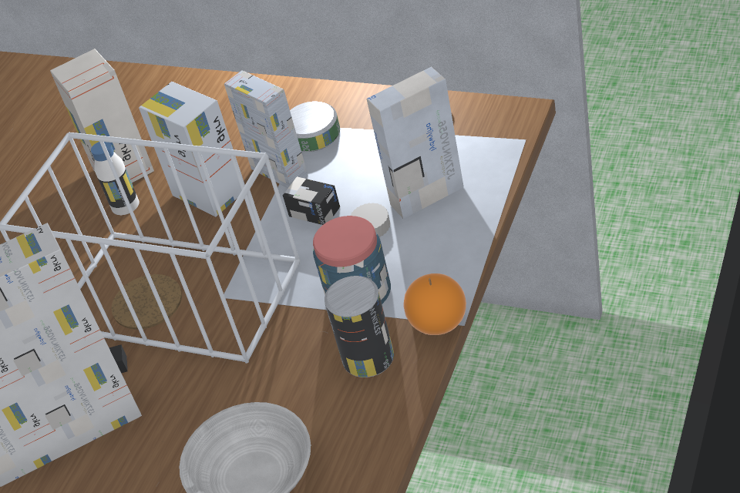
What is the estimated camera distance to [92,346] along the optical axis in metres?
1.503

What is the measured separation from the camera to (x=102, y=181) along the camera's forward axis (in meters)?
1.851

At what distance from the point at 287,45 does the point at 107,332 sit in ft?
2.253

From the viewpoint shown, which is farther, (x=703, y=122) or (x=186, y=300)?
(x=703, y=122)

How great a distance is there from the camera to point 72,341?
4.871 ft

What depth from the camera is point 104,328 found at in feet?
5.679

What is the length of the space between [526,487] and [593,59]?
119.3 centimetres

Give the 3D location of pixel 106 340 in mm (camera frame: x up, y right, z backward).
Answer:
(-126, -354, -1715)

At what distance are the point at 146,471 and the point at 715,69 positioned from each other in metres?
1.821

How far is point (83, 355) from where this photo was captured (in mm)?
1505

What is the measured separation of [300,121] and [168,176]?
0.215 m

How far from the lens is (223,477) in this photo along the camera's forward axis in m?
1.512

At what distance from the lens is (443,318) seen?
157.1cm

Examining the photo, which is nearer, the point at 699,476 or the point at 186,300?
the point at 699,476

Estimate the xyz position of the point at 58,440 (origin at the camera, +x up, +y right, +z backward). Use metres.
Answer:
(-0.238, -0.383, -1.565)

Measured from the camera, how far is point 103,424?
5.200 feet

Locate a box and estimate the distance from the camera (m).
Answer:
[416,142], 1.708 m

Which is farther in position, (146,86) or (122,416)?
(146,86)
